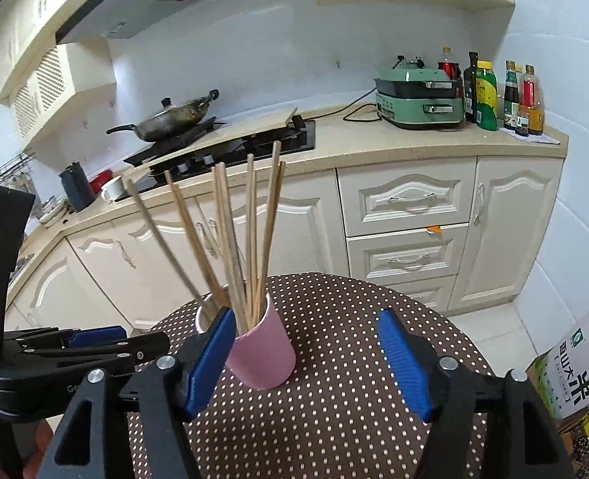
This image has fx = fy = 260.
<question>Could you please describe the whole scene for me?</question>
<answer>A black gripper with blue pads reaches over a table covered with a dark brown, white-dotted cloth, where a pink container holds several long, thin sticks. Behind it, a cream countertop carries a lidded pan near a black stove, a green appliance and a group of bottles. There are cream cabinets and drawers below the counter, and a printed bag or box is partly visible at the right edge.</answer>
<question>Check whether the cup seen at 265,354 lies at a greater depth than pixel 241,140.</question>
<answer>No</answer>
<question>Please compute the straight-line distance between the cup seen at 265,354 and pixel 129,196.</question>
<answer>82.4 centimetres</answer>
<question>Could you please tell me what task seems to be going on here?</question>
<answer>Possibly handling chopsticks in a holder</answer>
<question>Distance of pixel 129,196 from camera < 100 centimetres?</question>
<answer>Yes</answer>
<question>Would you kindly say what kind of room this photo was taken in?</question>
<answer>It was taken in a kitchen with pale cabinets and a long countertop.</answer>
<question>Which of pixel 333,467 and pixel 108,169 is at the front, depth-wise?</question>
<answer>Pixel 333,467</answer>
